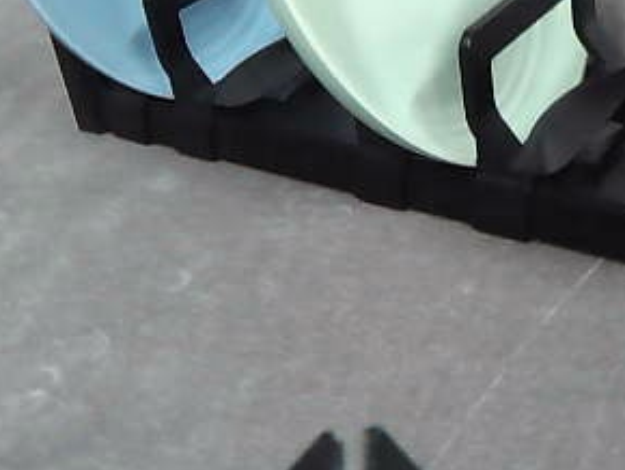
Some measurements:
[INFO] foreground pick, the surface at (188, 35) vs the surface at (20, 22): surface at (188, 35)
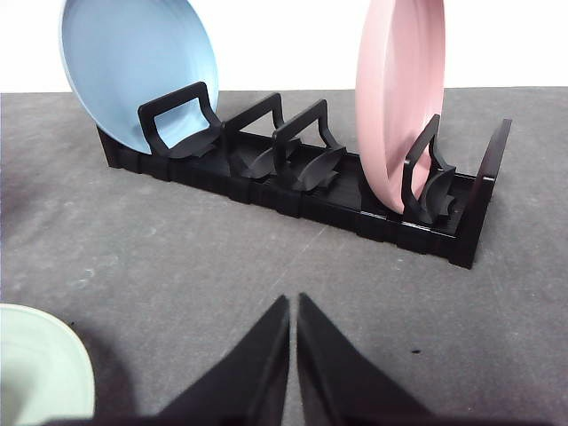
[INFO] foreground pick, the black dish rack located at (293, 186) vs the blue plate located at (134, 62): black dish rack
